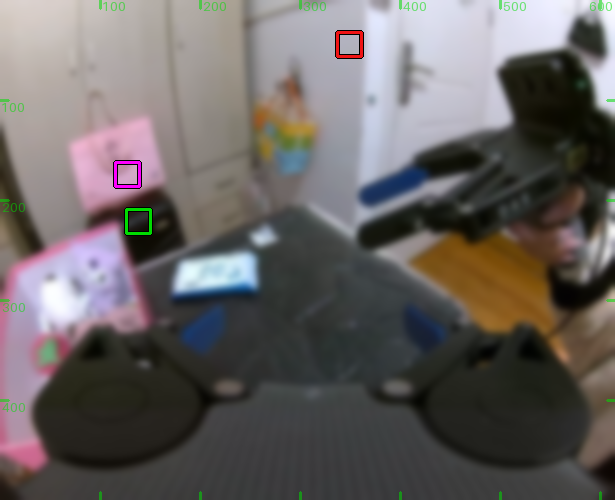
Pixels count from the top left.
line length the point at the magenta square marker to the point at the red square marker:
829 mm
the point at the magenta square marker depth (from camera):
818 mm
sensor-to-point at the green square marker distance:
841 mm
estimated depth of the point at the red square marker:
718 mm
